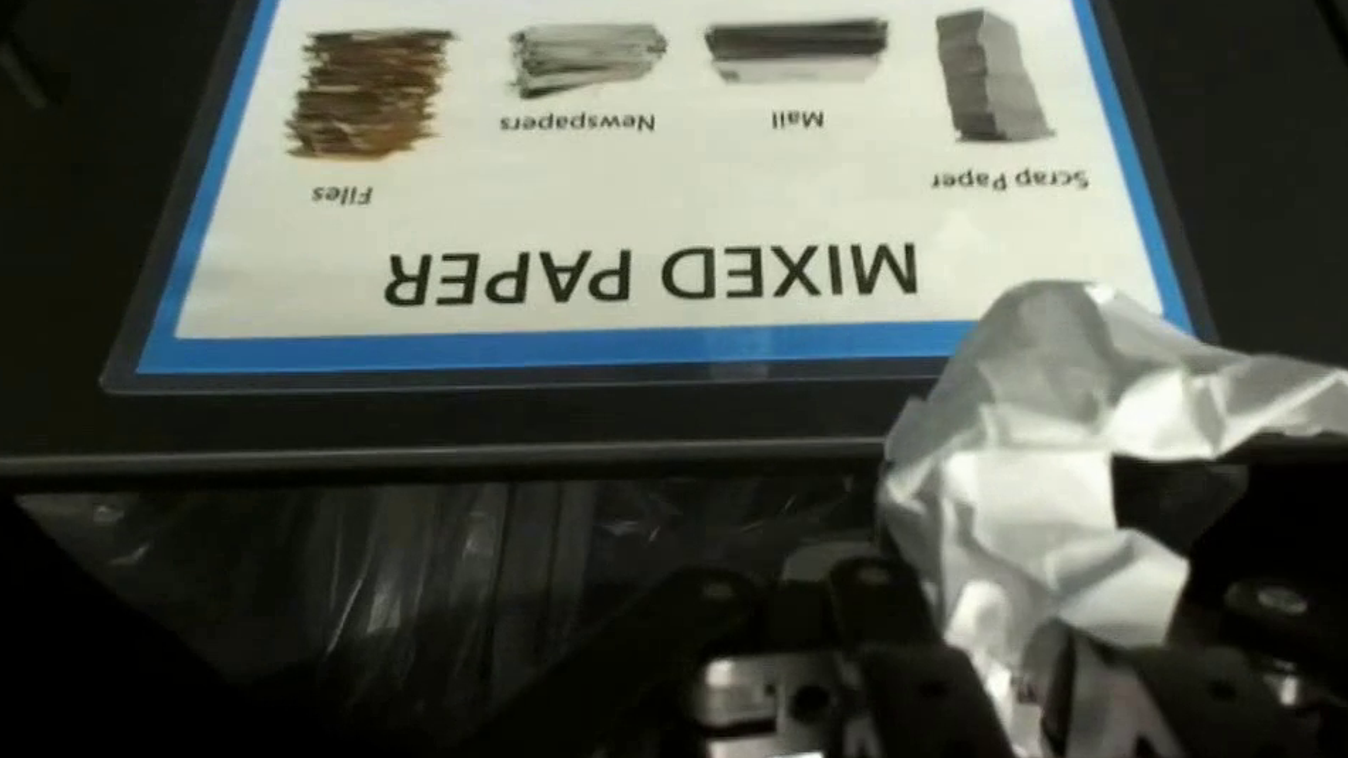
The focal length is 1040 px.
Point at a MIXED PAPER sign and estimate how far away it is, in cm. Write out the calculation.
Location: (654, 207)
Endpoints: (195, 132), (1144, 116)
Size in pixels = sqrt((1144 - 195)**2 + (132 - 116)**2) = 949 px
Real size ~ 29.6 cm
Depth = focal length * real size / size in pixels = 1040 * 29.6 / 949 = 32.4 cm
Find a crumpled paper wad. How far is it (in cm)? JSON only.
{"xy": [1034, 492], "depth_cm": 13.8}
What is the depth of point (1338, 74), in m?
0.34
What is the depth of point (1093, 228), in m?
0.30
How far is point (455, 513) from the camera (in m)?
0.62
